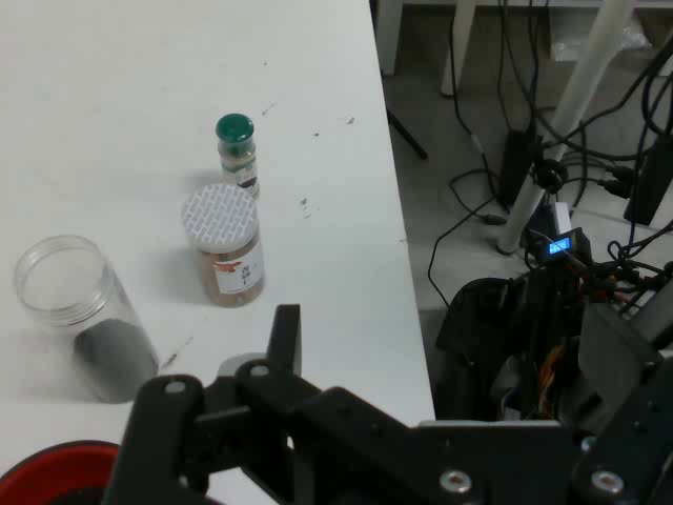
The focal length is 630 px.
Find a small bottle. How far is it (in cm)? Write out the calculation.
Pixel: (235, 130)
Endpoints: (220, 156), (254, 153)
Apparent size = sqrt((254 - 220)**2 + (156 - 153)**2) = 34 px
Real size ~ 3.4 cm
Distance from the camera = focal length * real size / apparent size = 630 * 3.4 / 34 = 63.0 cm
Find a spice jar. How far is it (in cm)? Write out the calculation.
Pixel: (221, 223)
Endpoints: (198, 250), (259, 238)
Apparent size = sqrt((259 - 198)**2 + (250 - 238)**2) = 62 px
Real size ~ 5.2 cm
Distance from the camera = focal length * real size / apparent size = 630 * 5.2 / 62 = 52.8 cm
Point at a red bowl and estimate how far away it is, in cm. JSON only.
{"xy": [61, 468], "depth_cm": 49.7}
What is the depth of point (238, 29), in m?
0.831
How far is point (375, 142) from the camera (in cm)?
74.2
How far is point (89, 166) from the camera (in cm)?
70.6
